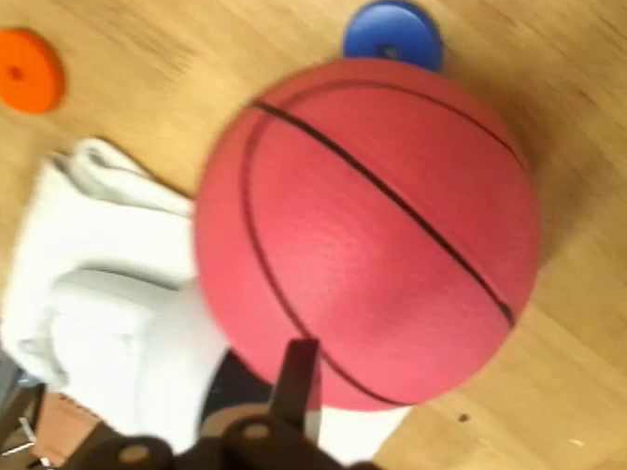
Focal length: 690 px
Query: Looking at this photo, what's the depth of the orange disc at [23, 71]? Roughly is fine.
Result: The camera is 312 millimeters from the orange disc at [23, 71].
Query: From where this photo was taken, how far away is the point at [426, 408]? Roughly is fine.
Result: I'd estimate 336 millimeters.
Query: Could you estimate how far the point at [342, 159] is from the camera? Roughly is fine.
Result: 194 millimeters, roughly.
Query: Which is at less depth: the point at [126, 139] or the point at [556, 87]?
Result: That would be the point at [556, 87].
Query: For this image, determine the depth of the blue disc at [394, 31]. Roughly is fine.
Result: Looks like 247 millimeters.
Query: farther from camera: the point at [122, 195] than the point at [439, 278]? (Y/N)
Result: Y
